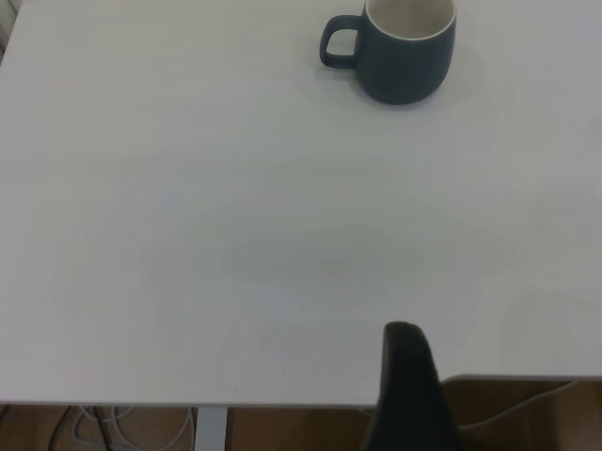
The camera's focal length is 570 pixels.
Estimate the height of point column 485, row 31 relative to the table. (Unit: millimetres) 0 millimetres
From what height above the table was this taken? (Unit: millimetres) 454 millimetres
